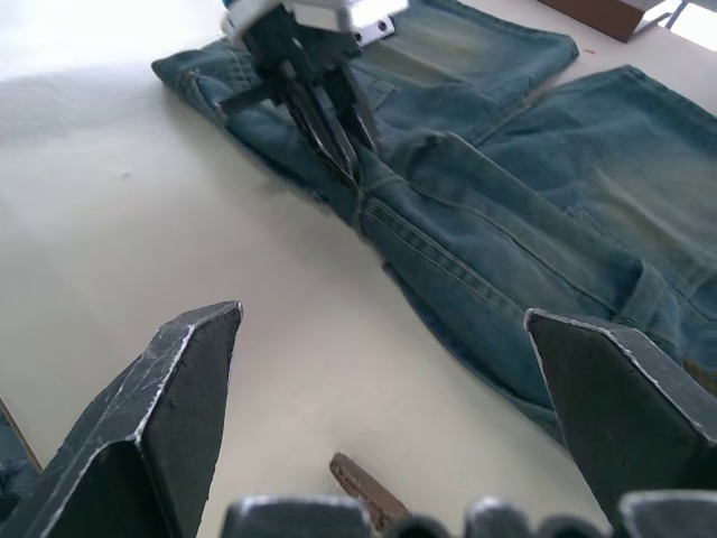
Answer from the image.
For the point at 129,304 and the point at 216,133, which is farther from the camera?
point at 216,133
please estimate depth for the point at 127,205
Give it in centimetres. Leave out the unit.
26.9
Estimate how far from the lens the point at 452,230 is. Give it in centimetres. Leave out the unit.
27.0
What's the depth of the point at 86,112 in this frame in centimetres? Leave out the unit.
31.5
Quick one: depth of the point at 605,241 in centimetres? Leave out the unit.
29.4
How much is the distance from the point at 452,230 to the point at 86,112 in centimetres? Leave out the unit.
27.3
